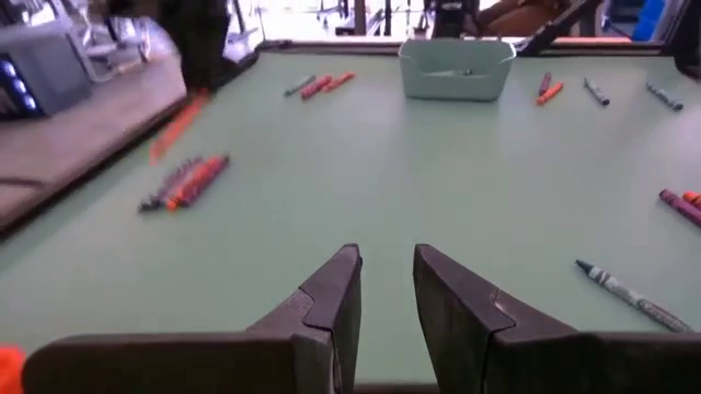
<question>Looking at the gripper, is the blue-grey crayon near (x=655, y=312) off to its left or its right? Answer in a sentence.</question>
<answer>Relative to my fingers, the blue-grey crayon near (x=655, y=312) is on my right.</answer>
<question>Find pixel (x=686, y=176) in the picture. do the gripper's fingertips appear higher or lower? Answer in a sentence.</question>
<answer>The gripper's fingertips are lower in the picture.</answer>
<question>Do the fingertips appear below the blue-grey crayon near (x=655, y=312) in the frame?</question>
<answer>No.</answer>
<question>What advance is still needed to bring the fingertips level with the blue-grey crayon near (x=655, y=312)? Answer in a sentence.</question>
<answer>Along the gripper's pointing direction, the blue-grey crayon near (x=655, y=312) lies ahead of the fingertips by 87 mm.</answer>
